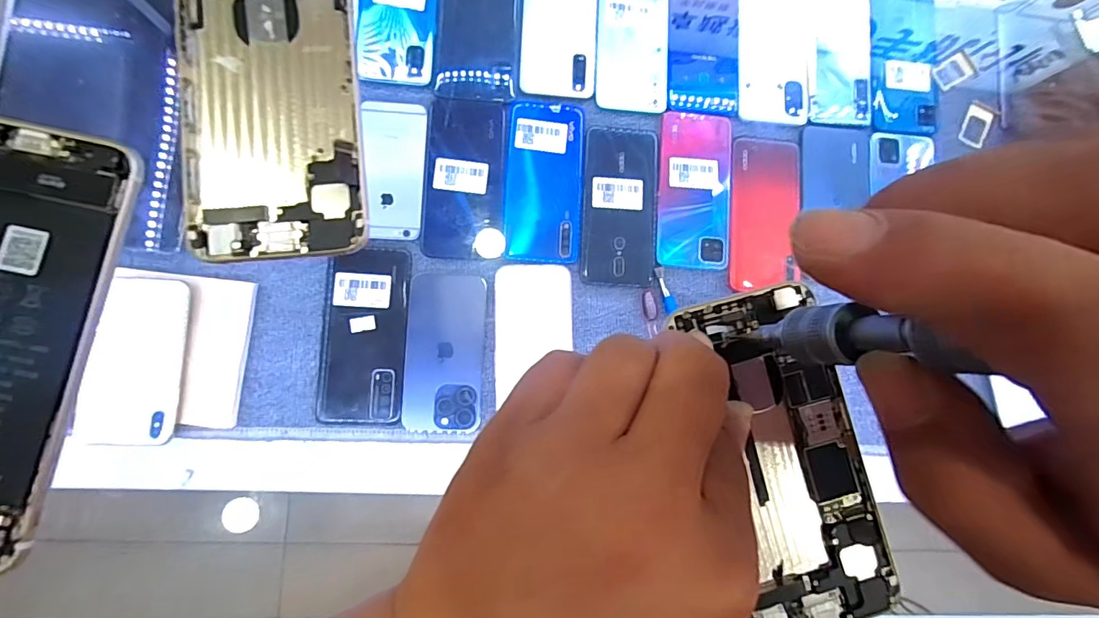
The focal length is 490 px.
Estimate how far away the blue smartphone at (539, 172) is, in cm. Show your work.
Edges: (547, 103), (540, 262)
True span parallel to the image plane ≈ 15.7 cm
Span in the image = √((547 - 540)² + (262 - 103)²) = 159 px
Depth = focal length · true span / span in the image = 490 · 15.7 / 159 = 48.4 cm
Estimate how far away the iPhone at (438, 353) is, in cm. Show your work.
Edges: (450, 274), (439, 432)
True span parallel to the image plane ≈ 14.8 cm
Span in the image = √((450 - 439)² + (432 - 274)²) = 158 px
Depth = focal length · true span / span in the image = 490 · 14.8 / 158 = 45.9 cm
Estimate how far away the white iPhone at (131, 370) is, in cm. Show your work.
Edges: (145, 277), (121, 445)
True span parallel to the image plane ≈ 14.5 cm
Span in the image = √((145 - 121)² + (445 - 277)²) = 170 px
Depth = focal length · true span / span in the image = 490 · 14.5 / 170 = 41.8 cm
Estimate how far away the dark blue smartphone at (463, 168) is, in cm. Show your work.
Edges: (469, 99), (458, 258)
True span parallel to the image plane ≈ 15.6 cm
Span in the image = √((469 - 458)² + (258 - 99)²) = 159 px
Depth = focal length · true span / span in the image = 490 · 15.6 / 159 = 48.1 cm
